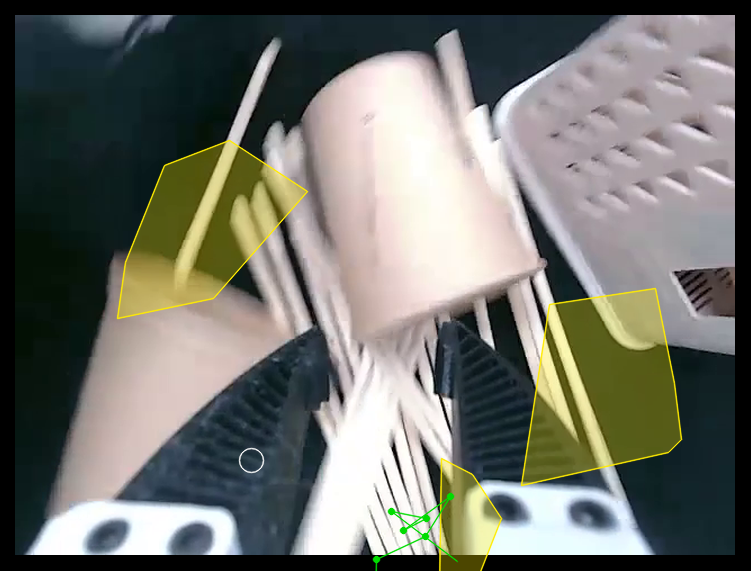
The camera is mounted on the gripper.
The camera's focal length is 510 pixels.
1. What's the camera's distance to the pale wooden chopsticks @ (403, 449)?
23.3 cm
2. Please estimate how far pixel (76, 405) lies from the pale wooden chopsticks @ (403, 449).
13.9 cm
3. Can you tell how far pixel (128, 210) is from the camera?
21.4 cm
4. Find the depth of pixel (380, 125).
17.5 cm
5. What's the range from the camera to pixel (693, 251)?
18.4 cm
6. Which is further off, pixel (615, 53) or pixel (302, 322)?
pixel (302, 322)
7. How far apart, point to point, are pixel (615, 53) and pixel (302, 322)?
15.6 cm
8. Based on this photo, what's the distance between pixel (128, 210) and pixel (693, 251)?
22.0 cm
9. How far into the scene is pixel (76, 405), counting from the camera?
20.8 cm
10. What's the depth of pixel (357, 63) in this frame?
23.1 cm
